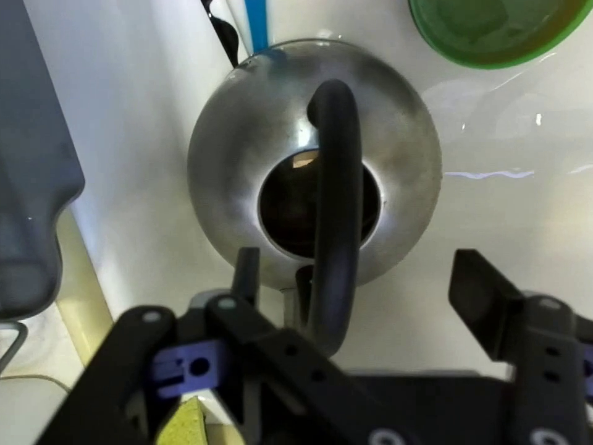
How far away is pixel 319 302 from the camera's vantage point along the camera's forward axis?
0.187 meters

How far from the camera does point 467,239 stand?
42.6 centimetres

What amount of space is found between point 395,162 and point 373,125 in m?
0.026

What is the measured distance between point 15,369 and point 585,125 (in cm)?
46.7

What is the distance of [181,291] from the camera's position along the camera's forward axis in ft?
1.200

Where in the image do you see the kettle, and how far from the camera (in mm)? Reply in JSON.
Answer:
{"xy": [403, 167], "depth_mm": 284}

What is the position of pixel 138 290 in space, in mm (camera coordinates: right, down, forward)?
(-114, 49, 319)

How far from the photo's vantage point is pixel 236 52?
14.13 inches

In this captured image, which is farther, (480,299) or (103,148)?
(103,148)

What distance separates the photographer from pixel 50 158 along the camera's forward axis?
0.209m

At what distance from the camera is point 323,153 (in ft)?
0.611

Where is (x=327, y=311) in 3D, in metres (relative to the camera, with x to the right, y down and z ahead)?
(0.012, 0.036, 0.186)

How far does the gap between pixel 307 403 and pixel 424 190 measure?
0.245 meters

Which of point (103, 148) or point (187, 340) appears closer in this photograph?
point (187, 340)

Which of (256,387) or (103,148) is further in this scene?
(103,148)

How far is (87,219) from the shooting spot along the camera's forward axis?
276 millimetres

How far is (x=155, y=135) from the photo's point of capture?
1.141 feet

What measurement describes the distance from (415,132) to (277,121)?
9.1 cm
